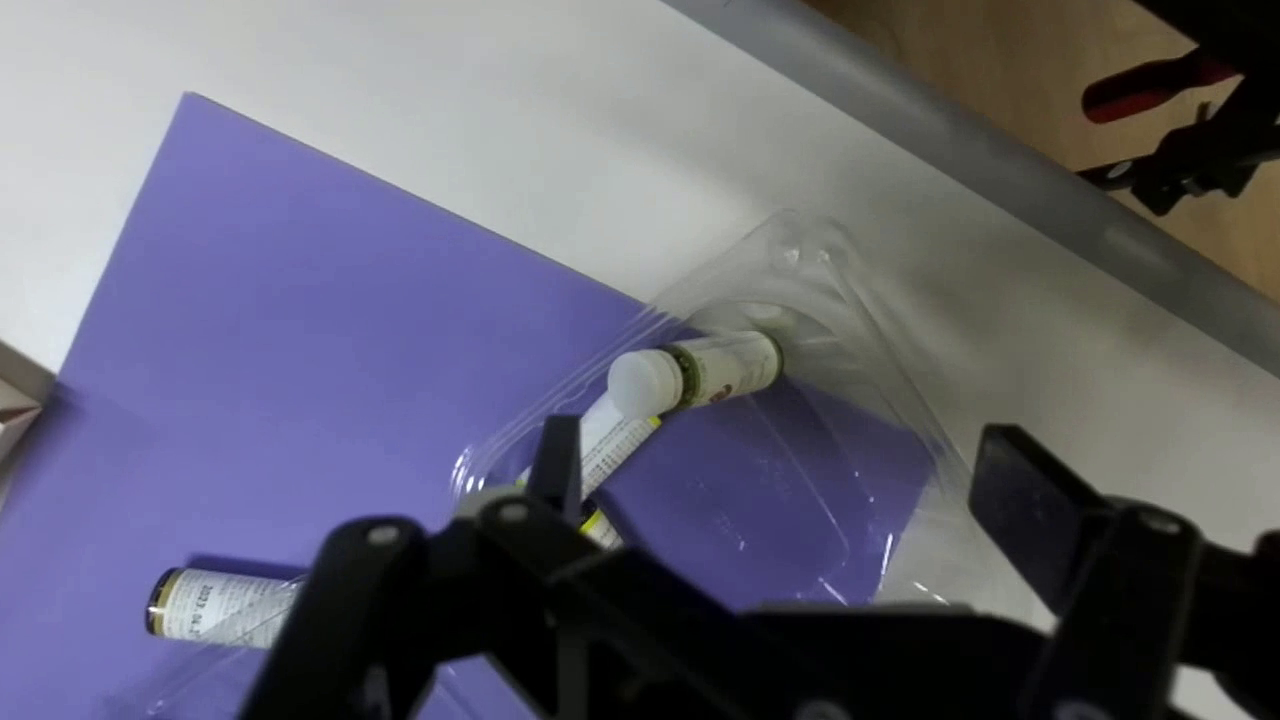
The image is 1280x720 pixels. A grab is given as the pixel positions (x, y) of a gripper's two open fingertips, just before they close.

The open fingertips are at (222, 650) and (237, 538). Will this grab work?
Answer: Yes

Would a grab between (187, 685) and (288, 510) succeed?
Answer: Yes

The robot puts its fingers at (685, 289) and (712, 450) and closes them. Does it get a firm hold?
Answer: Yes

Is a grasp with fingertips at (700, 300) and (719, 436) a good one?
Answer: Yes

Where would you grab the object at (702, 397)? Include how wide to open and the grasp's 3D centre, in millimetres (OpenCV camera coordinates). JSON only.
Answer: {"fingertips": [[697, 307], [707, 429]], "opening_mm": 44, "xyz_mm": [21, 2, 261]}

